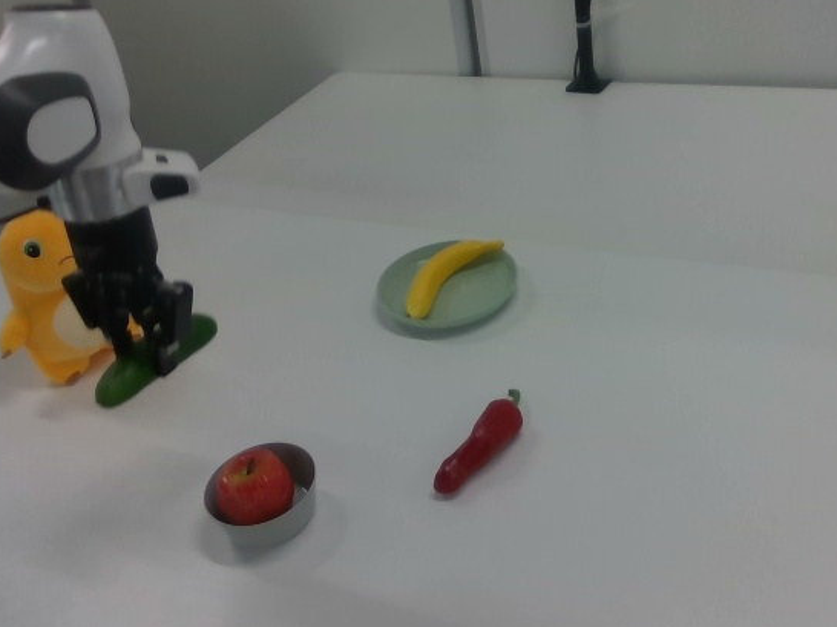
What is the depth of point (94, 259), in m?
0.85
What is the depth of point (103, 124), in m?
0.79
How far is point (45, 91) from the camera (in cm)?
71.7
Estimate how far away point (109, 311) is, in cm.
90.3
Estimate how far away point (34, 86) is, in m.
0.71
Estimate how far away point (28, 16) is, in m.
0.75
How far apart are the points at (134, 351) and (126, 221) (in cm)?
16.9
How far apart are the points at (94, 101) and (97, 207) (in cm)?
9.7
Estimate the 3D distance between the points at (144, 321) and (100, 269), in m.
0.07
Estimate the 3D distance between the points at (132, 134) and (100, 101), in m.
0.05
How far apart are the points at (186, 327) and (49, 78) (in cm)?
27.4
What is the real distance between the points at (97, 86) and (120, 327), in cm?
26.1
